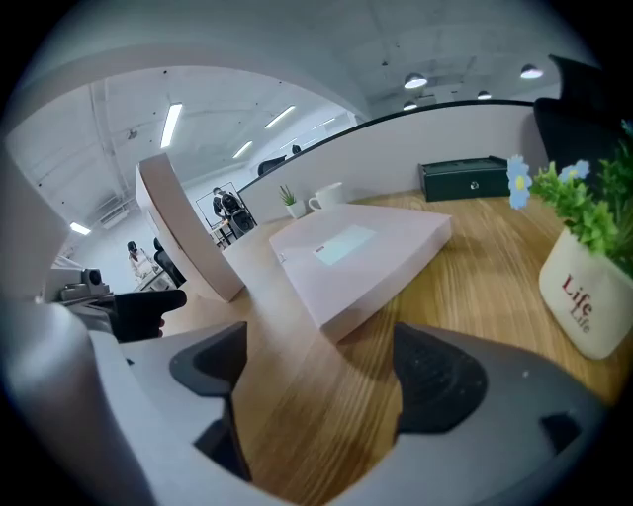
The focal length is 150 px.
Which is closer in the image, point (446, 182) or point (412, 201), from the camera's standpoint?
point (446, 182)

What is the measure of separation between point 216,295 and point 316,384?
271 mm

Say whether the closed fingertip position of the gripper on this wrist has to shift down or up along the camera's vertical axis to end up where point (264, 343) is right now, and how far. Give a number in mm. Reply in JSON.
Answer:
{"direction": "down", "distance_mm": 65}

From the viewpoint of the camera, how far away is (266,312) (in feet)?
0.70

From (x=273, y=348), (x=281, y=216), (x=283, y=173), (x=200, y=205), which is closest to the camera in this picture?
(x=273, y=348)

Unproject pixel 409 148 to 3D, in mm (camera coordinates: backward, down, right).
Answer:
(-351, -305, 281)

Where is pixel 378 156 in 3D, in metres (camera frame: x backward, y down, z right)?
(-0.411, -0.300, 0.199)

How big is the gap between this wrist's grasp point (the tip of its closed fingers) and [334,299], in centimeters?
3.8

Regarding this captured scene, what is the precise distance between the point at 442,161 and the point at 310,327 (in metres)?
0.55

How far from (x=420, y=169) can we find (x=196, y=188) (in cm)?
609.6

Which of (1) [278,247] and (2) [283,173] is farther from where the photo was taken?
(2) [283,173]

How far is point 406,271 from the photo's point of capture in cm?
14.7

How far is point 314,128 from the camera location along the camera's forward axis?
3.94m

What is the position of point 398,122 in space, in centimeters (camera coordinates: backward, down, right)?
(-32.0, -37.4, 23.8)

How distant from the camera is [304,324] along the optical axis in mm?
171

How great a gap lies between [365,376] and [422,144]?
544 mm

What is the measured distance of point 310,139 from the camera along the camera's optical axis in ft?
13.82

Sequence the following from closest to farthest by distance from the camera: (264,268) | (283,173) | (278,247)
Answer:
1. (278,247)
2. (264,268)
3. (283,173)

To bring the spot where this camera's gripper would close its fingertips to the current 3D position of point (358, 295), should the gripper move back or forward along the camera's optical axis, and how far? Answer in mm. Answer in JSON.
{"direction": "forward", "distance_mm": 21}

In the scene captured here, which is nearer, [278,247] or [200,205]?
[278,247]

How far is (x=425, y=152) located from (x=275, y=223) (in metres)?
0.67

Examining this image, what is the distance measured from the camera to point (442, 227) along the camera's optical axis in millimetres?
163

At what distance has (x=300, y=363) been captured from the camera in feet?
0.43

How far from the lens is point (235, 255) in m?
0.54

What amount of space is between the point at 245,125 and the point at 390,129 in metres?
5.63

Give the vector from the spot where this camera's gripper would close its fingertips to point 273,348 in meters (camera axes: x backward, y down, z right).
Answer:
(-0.049, 0.064, -0.044)

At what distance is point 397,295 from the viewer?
15.4cm
